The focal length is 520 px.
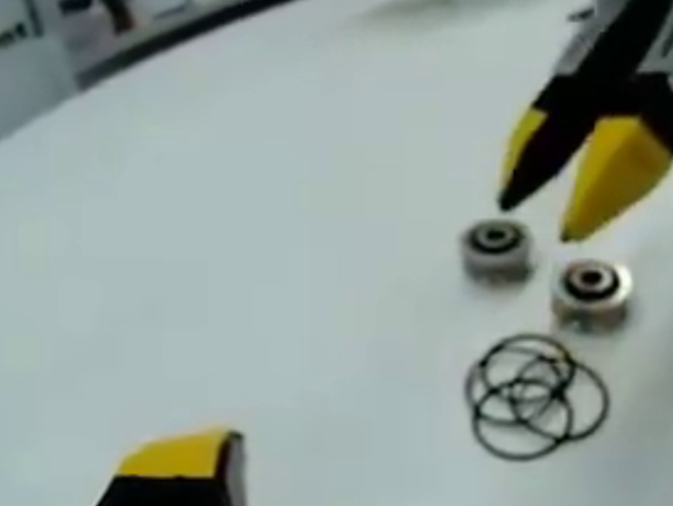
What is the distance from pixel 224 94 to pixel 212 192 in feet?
0.97

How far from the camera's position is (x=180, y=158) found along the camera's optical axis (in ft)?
1.81

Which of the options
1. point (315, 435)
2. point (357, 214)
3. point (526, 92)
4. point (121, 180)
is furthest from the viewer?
point (121, 180)

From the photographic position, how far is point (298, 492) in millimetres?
216

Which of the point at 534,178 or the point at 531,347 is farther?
the point at 531,347

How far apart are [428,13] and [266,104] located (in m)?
0.41

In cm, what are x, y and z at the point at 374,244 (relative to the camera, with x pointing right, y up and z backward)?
(2.5, 0.6, -34.3)

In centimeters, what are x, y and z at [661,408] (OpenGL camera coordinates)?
(13.6, -7.3, -18.9)

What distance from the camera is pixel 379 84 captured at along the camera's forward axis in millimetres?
588

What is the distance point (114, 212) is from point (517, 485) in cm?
43.8

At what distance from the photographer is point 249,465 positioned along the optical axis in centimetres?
23.3

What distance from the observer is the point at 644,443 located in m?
0.18

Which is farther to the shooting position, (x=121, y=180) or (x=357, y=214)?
(x=121, y=180)

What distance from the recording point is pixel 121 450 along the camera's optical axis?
0.26 m

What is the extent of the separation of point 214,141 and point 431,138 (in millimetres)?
252

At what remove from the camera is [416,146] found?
440 mm

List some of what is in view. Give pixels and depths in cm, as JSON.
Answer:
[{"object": "small ribbed metal wheels", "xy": [590, 288], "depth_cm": 23.4}]

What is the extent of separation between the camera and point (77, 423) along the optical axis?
279 millimetres
